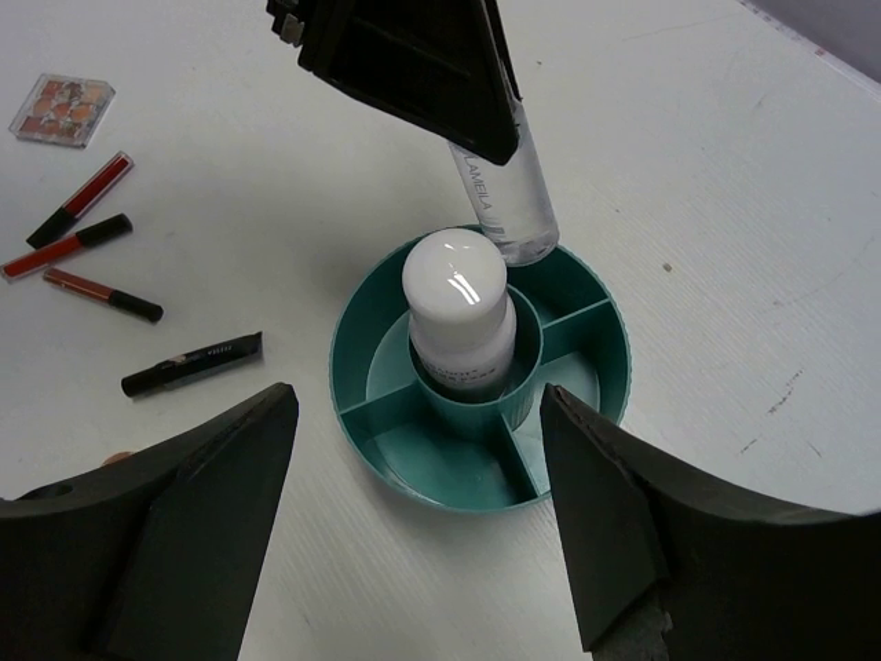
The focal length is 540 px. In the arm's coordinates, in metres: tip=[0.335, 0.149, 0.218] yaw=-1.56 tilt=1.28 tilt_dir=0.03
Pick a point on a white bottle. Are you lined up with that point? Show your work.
White bottle: at (463, 317)
Going straight down, the gripper lands at: (455, 482)
Error right in the image ≈ 0.012 m
Error up in the image ≈ 0.034 m
Image right, in the arm's axes = (cos(yaw), sin(yaw)) = (cos(-1.56), sin(-1.56)) = (0.011, -1.000)
Image up, in the arm's axes = (-sin(yaw), cos(yaw)) = (1.000, 0.011)
Move = error right * image right + error up * image up = 0.012 * (0.011, -1.000) + 0.034 * (1.000, 0.011) = (0.034, -0.012) m
New position = tip + move = (0.335, 0.149) + (0.034, -0.012) = (0.369, 0.137) m
Length of the move = sqrt(0.034^2 + (-0.012)^2) = 0.036 m
Lined up (within 0.02 m)? 0.036 >= 0.02, so no
